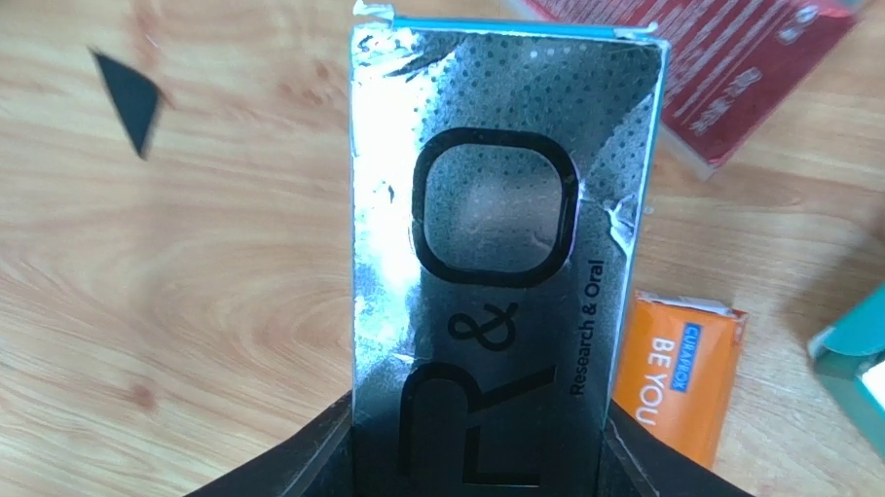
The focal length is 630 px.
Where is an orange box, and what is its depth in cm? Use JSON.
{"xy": [677, 379], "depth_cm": 20.1}
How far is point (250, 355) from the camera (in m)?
0.29
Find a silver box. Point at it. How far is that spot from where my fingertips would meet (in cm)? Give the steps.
Where the fingertips would meet: pixel (468, 405), depth ≈ 14.9 cm
Silver box: pixel (500, 276), depth ≈ 9.9 cm
Ahead = object depth − fingertip depth = 9.9 − 14.9 = -5.0 cm
Right of the fingertips ≈ 0.5 cm
Down from the fingertips ≈ -2.6 cm
Total distance = √(ahead² + right² + down²) = √((-5.0)² + 0.5² + (-2.6)²) = 5.7 cm
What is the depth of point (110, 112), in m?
0.29
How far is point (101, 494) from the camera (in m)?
0.32
